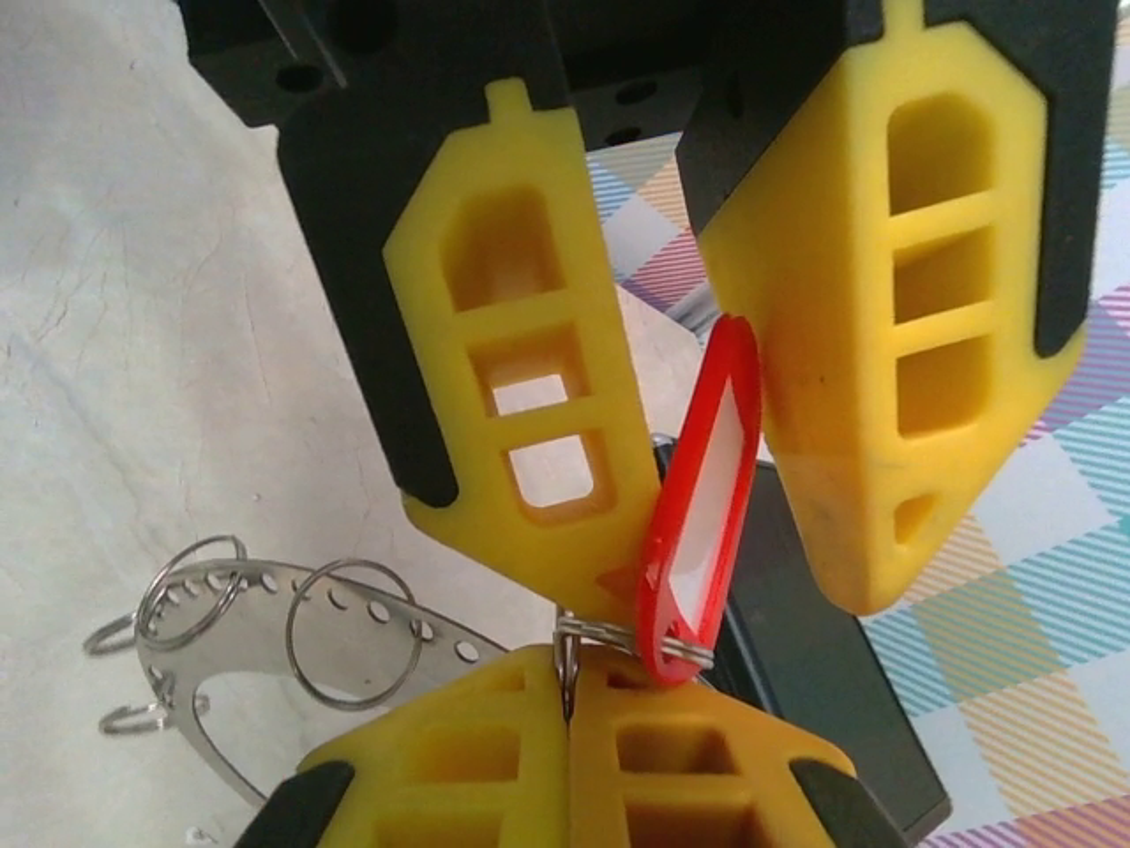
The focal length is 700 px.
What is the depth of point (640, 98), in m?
0.103
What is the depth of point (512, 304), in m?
0.067
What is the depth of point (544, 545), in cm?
7.5
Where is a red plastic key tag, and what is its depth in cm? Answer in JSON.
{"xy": [700, 507], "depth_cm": 7.6}
